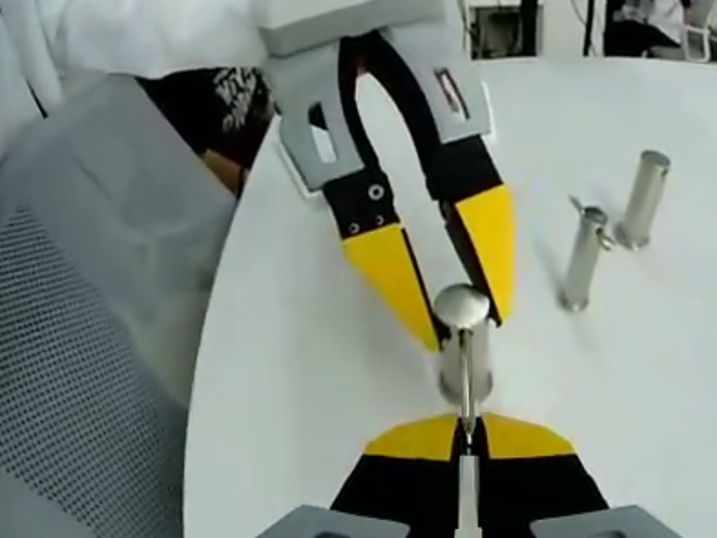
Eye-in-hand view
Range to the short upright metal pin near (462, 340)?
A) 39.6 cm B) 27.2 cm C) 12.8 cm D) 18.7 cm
C)

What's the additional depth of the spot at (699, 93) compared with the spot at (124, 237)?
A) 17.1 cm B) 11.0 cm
B)

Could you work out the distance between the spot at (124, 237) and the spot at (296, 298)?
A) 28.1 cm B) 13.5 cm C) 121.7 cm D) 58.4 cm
B)

